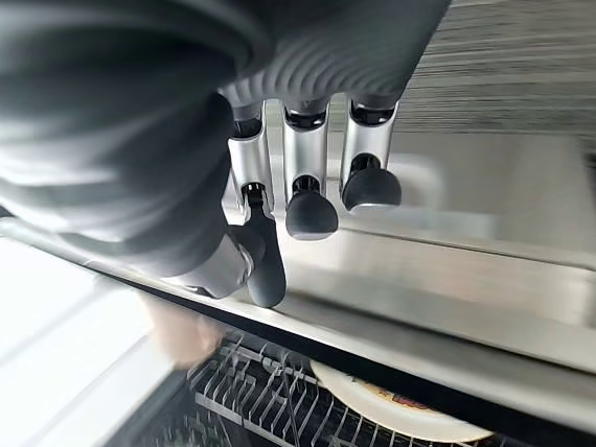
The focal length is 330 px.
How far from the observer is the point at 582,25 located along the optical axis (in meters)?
0.46

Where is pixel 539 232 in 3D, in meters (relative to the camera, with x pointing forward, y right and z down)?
(0.170, 0.120, 0.005)

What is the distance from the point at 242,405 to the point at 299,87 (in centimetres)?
47.1

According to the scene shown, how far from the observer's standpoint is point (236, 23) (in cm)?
5.1

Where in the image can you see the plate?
(385, 404)

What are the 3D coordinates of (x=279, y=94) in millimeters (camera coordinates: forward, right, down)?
(81, -4, -31)

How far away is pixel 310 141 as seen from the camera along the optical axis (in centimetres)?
13.8

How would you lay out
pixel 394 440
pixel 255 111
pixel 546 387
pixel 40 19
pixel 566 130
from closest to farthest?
1. pixel 40 19
2. pixel 546 387
3. pixel 255 111
4. pixel 394 440
5. pixel 566 130

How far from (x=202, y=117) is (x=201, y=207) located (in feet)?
0.07

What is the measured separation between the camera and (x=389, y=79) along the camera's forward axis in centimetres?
8.6

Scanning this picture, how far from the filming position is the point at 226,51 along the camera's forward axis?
0.176ft

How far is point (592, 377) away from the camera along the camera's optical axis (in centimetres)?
9.8

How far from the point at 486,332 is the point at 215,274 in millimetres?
96

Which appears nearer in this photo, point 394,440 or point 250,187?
point 250,187

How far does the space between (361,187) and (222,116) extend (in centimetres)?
7.7

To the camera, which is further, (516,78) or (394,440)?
(516,78)

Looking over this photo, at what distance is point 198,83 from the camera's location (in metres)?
0.05

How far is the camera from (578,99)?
1.627ft
